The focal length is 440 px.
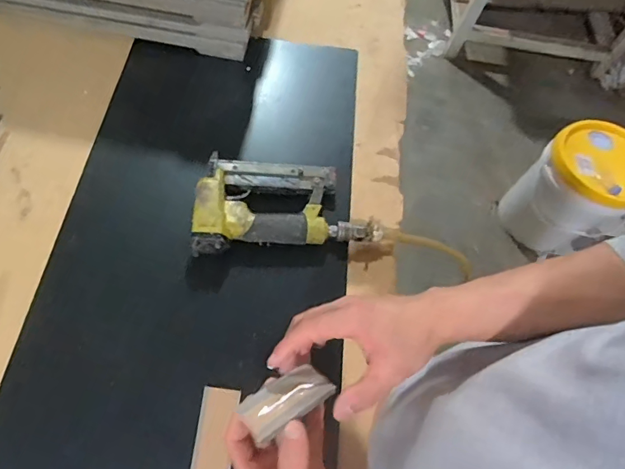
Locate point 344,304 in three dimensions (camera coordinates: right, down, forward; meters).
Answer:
(0.027, 0.062, 0.396)

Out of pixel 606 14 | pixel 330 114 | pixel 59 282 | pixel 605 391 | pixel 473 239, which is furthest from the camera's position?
pixel 606 14

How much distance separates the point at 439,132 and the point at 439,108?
109 millimetres

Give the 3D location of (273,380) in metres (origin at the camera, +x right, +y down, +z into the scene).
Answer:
(-0.036, 0.131, 0.393)

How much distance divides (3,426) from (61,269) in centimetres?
18.8

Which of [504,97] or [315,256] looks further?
[504,97]

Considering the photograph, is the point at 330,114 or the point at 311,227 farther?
the point at 330,114

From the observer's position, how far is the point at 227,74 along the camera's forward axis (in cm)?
69.7

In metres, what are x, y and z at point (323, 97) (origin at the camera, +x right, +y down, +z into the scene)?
(0.015, -0.215, 0.697)

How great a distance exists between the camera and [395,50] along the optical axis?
76.0 cm

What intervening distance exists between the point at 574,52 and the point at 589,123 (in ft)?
2.636

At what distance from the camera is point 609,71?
2068 millimetres

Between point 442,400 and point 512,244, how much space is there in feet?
4.446

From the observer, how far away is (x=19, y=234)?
52.6cm

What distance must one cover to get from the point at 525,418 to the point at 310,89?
21.45 inches

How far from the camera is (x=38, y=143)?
23.46 inches

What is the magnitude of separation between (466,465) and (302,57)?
615mm

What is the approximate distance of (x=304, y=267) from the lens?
57.7cm

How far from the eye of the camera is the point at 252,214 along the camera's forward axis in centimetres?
55.4

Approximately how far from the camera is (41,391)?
0.500 metres

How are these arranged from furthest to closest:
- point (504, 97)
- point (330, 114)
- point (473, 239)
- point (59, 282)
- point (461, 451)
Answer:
1. point (504, 97)
2. point (473, 239)
3. point (330, 114)
4. point (59, 282)
5. point (461, 451)

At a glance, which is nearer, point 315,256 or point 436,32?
point 315,256

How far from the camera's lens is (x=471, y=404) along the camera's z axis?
0.358m
